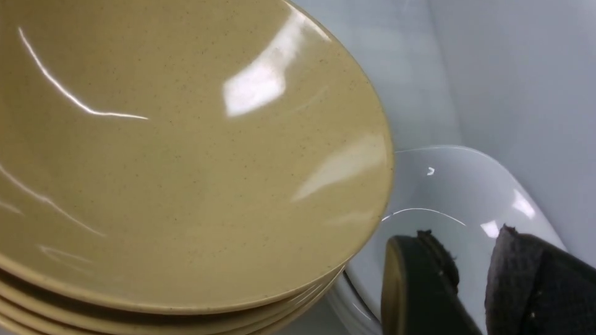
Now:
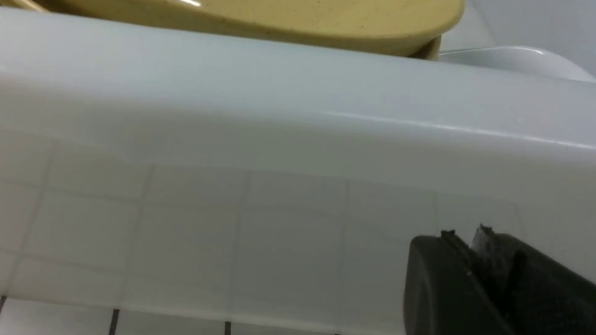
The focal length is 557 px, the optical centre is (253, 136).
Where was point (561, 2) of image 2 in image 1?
[507, 79]
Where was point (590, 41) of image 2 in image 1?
[527, 133]
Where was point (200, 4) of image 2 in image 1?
[145, 97]
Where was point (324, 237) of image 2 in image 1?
out of view
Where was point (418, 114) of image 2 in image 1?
out of view
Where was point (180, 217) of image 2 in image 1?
out of view
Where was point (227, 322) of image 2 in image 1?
out of view
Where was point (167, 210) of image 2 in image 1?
out of view
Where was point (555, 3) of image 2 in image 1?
[503, 77]
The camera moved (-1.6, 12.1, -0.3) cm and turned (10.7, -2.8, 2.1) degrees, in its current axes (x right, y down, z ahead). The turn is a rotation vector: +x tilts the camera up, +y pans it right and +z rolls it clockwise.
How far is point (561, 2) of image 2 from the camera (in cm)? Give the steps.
Match in image 1: (507, 79)
Lens distortion: small
Without the rotation = (507, 79) rotated by (-10.7, 2.8, -2.1) degrees = (539, 173)
Disparity in y = 173 − 2 = 171 px
Pixels from centre = 173 − 136 = 37 px
Depth = (focal length × move down − pixels from centre × move ahead) / disparity = (557 × 12.1 − 37 × (-0.3)) / 171 = (6739.7 − (-11.1)) / 171 = 6750.8 / 171 = 39.5 cm
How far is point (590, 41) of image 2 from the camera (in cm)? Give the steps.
Match in image 1: (527, 133)
Lens distortion: small
Without the rotation = (527, 133) rotated by (-10.7, 2.8, -2.1) degrees = (568, 228)
Disparity in y = 228 − 41 = 187 px
Pixels from centre = 228 − 136 = 92 px
Depth = (focal length × move down − pixels from centre × move ahead) / disparity = (557 × 12.1 − 92 × (-0.3)) / 187 = (6739.7 − (-27.6)) / 187 = 6767.3 / 187 = 36.2 cm
